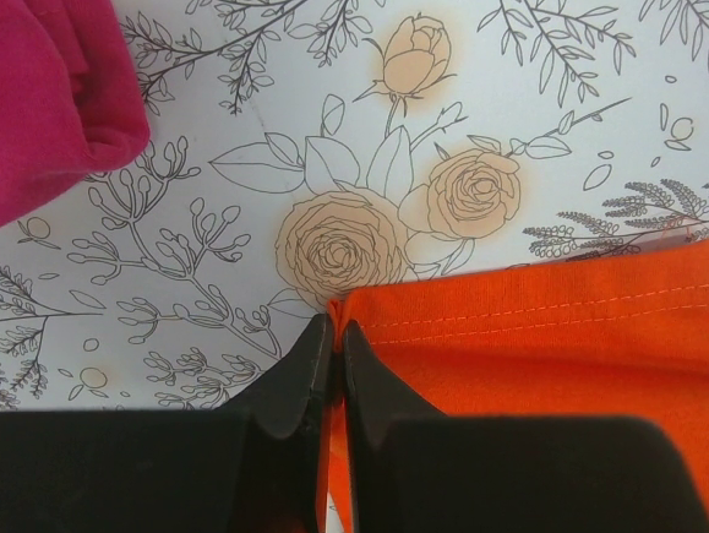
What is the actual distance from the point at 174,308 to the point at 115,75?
69 mm

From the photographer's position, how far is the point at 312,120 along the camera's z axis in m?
0.13

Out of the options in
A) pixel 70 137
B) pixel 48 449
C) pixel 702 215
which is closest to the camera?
pixel 48 449

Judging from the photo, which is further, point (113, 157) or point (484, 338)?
point (484, 338)

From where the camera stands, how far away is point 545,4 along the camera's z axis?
0.378 feet

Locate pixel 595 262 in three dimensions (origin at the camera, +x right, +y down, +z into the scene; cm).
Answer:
(7.1, -0.1, 14.2)

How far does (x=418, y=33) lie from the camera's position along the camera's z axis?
0.12 metres

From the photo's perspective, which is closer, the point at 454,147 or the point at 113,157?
the point at 113,157

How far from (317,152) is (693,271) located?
0.372 feet

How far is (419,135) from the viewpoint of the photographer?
0.419ft

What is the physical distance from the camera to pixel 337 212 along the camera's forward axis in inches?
5.38

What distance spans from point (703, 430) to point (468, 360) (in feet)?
0.26

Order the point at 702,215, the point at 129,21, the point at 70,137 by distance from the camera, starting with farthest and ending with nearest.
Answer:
the point at 702,215 > the point at 129,21 > the point at 70,137

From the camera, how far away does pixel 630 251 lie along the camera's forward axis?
0.469 ft

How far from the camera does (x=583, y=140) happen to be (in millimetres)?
129

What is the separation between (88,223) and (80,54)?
0.05 m

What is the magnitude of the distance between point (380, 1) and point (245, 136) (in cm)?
4.7

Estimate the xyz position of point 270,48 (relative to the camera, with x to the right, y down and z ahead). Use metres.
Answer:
(-0.021, -0.054, 0.118)

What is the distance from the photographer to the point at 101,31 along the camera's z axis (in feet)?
0.36

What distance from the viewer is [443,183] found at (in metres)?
0.13

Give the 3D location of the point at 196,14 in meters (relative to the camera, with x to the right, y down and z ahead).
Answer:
(-0.038, -0.061, 0.114)

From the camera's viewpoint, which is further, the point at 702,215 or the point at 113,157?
the point at 702,215

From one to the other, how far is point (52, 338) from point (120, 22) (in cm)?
10.1
